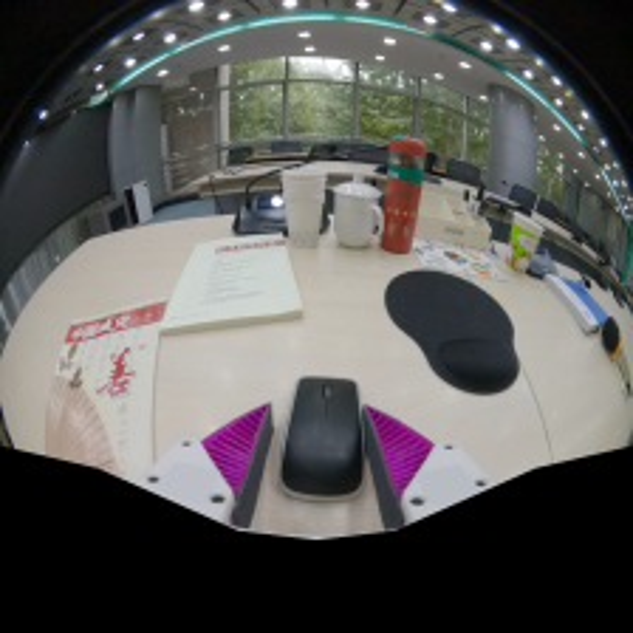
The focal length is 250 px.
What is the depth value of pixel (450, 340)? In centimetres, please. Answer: about 25.9 centimetres
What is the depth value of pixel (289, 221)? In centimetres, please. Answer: about 41.7 centimetres
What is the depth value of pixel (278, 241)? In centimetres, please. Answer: about 44.5 centimetres
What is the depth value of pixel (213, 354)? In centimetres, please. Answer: about 24.8 centimetres
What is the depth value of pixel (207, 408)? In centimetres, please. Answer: about 19.8 centimetres
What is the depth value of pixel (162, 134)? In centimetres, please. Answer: about 318.5 centimetres
